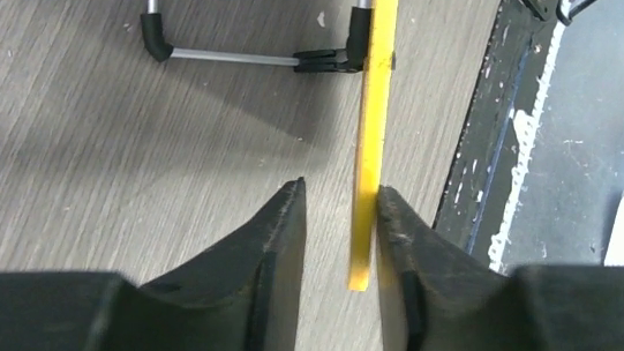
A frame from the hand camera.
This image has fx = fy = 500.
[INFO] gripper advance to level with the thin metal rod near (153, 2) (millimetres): 137
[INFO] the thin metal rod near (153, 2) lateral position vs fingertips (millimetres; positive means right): -98
